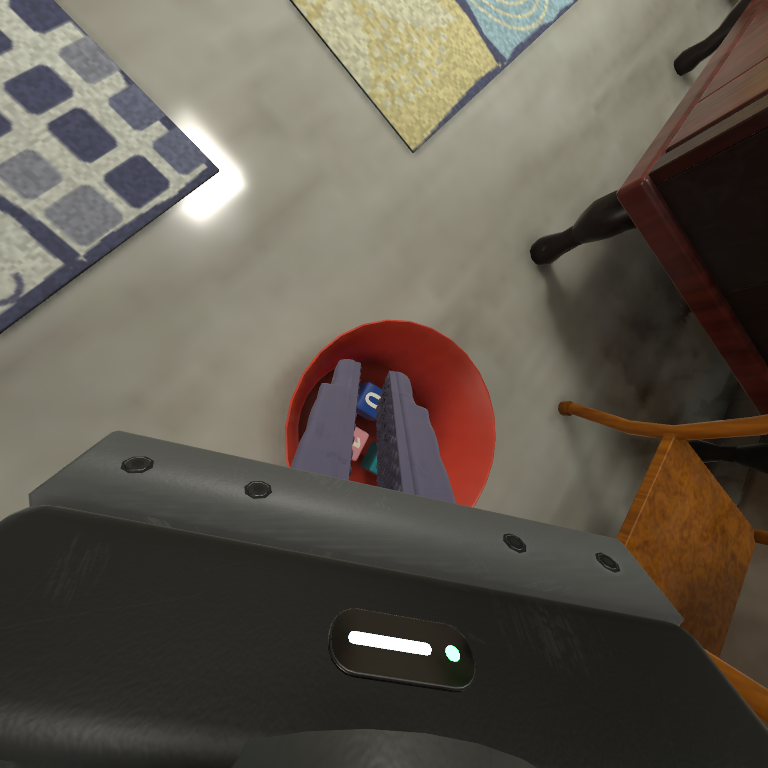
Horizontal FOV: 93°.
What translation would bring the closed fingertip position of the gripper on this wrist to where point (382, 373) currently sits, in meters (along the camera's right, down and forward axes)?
(0.005, -0.017, 0.342)

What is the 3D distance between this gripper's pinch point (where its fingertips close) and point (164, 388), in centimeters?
34.1

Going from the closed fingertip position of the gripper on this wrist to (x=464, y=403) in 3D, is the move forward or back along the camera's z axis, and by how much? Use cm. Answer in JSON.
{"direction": "forward", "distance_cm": 30.1}

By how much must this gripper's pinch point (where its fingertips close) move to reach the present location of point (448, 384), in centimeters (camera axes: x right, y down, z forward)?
(9.6, -0.1, 30.9)

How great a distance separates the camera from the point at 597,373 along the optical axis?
71.6cm

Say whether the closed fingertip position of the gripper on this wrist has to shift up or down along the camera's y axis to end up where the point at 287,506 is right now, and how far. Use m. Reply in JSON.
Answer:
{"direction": "down", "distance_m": 0.020}

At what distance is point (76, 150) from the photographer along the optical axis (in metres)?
0.398

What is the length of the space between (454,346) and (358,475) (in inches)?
8.64

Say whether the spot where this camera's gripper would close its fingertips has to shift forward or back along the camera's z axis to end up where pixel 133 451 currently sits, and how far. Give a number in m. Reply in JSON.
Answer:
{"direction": "back", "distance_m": 0.120}

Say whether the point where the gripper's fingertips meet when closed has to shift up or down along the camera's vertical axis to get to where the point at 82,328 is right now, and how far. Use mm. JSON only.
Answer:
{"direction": "up", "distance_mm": 62}

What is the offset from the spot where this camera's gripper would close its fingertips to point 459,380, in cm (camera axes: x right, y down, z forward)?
(10.7, -0.6, 29.2)

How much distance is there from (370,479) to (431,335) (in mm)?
219

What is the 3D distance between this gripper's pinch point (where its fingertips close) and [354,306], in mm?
356

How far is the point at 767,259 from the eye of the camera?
1.427 ft

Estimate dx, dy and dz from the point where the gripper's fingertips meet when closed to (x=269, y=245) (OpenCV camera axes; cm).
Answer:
(-14.4, -18.5, 29.3)

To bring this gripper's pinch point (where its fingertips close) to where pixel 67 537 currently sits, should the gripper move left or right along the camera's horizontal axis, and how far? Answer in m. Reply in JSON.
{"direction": "left", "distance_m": 0.033}

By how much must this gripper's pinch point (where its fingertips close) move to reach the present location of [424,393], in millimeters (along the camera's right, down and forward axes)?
(67, 12, 350)

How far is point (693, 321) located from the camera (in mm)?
862

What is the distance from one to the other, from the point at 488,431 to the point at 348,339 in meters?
0.212

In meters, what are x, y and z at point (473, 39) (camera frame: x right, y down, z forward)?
(0.157, -0.606, 0.638)
